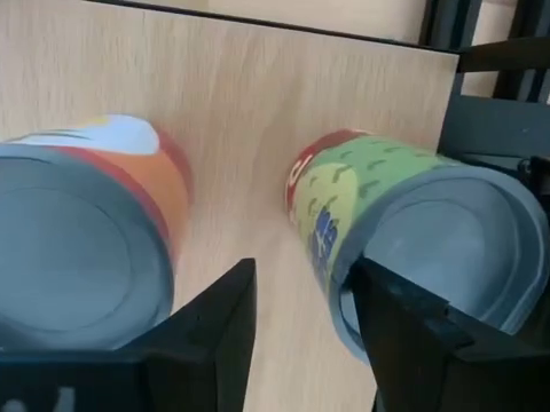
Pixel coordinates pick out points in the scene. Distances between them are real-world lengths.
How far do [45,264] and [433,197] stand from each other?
4.13 inches

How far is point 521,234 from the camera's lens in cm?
11.3

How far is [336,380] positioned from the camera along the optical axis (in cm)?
21.1

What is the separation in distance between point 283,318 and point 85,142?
13.5 centimetres

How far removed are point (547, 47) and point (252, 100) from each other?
0.357ft

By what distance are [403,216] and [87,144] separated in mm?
89

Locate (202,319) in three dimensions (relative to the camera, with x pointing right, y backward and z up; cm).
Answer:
(-1.3, -6.8, -2.1)

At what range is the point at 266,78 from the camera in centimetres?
15.6

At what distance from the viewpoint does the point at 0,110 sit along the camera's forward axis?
14.8 cm

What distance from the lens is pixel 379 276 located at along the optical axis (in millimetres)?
92

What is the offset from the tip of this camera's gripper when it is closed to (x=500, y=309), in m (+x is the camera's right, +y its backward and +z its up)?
(0.062, -0.010, -0.014)

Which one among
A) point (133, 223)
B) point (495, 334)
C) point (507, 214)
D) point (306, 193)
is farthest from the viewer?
point (306, 193)

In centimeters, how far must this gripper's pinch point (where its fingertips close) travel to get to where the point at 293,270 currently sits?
7.8

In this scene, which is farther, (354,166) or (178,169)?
(178,169)

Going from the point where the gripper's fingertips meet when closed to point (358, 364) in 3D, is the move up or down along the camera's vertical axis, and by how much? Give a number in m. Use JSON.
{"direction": "down", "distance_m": 0.070}

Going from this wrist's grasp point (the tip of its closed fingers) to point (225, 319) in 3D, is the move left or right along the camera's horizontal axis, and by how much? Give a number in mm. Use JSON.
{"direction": "left", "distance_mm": 20}

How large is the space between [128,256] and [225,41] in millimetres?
99

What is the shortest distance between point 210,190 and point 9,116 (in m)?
0.085

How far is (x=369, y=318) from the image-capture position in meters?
0.092

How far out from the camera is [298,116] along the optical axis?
0.533 ft

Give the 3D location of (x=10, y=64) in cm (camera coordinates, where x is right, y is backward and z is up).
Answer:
(-10.2, -14.3, 5.5)

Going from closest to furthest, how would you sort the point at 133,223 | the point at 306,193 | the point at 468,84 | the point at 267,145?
1. the point at 133,223
2. the point at 306,193
3. the point at 267,145
4. the point at 468,84

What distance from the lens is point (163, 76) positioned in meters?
0.150

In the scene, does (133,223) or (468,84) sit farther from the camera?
(468,84)

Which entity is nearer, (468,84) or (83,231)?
(83,231)

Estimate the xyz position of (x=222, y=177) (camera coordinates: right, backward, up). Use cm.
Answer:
(-2.3, -16.7, 1.3)

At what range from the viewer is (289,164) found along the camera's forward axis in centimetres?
16.9
